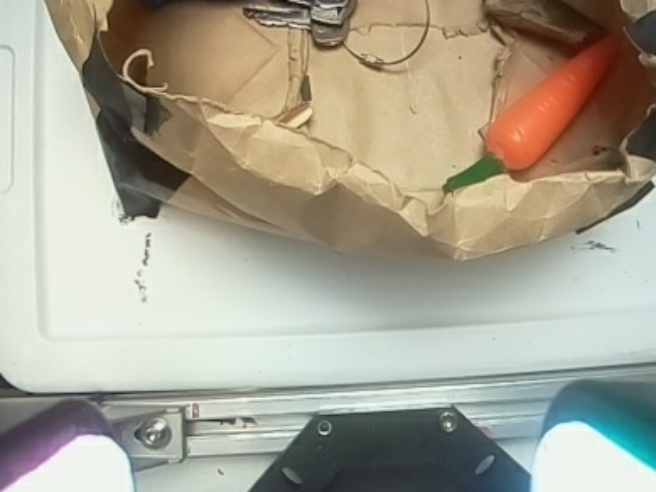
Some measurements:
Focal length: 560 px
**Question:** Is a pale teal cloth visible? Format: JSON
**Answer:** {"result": false}

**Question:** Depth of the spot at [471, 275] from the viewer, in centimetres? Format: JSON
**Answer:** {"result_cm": 29.0}

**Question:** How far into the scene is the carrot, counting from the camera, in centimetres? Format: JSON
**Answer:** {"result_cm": 27.4}

